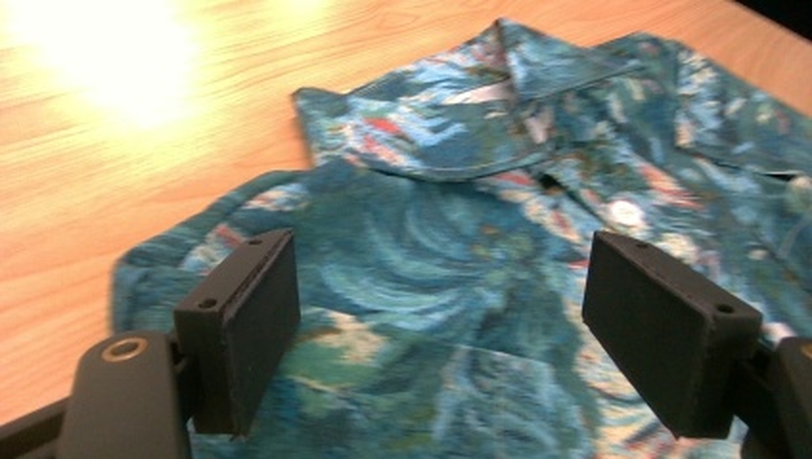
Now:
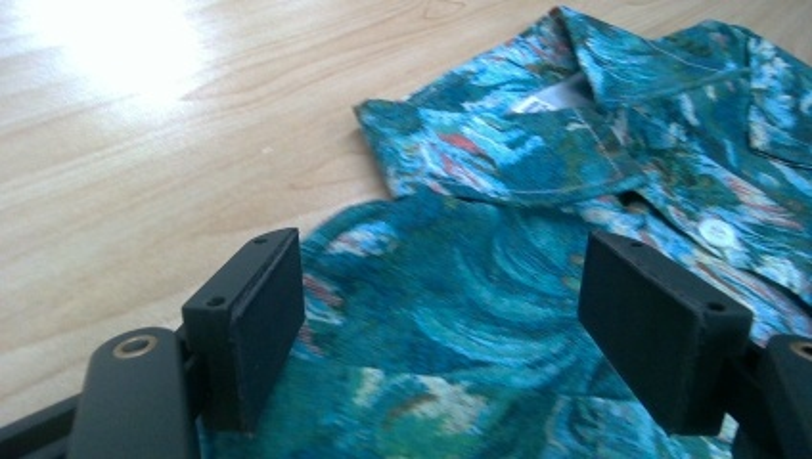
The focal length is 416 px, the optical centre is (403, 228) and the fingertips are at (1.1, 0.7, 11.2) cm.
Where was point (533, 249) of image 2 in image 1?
[448, 221]
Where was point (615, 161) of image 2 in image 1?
[521, 142]
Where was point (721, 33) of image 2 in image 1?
[650, 43]
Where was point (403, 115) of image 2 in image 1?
[333, 101]
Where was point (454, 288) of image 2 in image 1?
[364, 250]
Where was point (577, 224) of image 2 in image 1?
[489, 201]
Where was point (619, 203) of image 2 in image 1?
[541, 187]
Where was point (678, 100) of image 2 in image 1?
[607, 100]
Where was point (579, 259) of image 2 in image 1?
[486, 230]
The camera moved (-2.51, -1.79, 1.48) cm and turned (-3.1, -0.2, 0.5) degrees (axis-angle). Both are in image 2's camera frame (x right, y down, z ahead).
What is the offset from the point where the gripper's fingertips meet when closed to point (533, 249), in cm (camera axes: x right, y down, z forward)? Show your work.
In image 1: (448, 221)
Lens distortion: small
Without the rotation = (448, 221) rotated by (3.1, 0.2, -0.5) degrees = (449, 198)
Parallax in x = 449 - 533 = -84 px
Pixels from centre = 449 - 403 = 46 px
Depth = (focal length * move right - pixels from centre * move ahead) / parallax = (416 * (-2.51) - 46 * 1.48) / (-84) = (-1044.16 - 68.08) / (-84) = -1112.24 / (-84) = 13.2 cm
Right of the camera = (x - centre x) * depth / focal length = (533 - 403) * 13.2 / 416 = 4.1 cm
Down from the camera = (y - centre y) * depth / focal length = (249 - 228) * 13.2 / 416 = 0.7 cm
Offset = (right, down, depth) - fingertips = (4.1, 0.7, 13.2) - (1.1, 0.7, 11.2) = (3.0, 0.0, 2.0) cm
Between the fingers? no
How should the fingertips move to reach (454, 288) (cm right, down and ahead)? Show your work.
In image 1: (364, 250)
Lens distortion: small
Without the rotation = (364, 250) rotated by (3.1, 0.2, -0.5) degrees = (366, 228)
Parallax in x = 366 - 454 = -88 px
Pixels from centre = 366 - 403 = -37 px
Depth = (focal length * move right - pixels from centre * move ahead) / parallax = (416 * (-2.51) - (-37) * 1.48) / (-88) = (-1044.16 - (-54.76)) / (-88) = -989.4 / (-88) = 11.2 cm
Right of the camera = (x - centre x) * depth / focal length = (454 - 403) * 11.2 / 416 = 1.4 cm
Down from the camera = (y - centre y) * depth / focal length = (288 - 228) * 11.2 / 416 = 1.6 cm
Offset = (right, down, depth) - fingertips = (1.4, 1.6, 11.2) - (1.1, 0.7, 11.2) = (0.3, 0.9, 0.0) cm
Between the fingers? yes
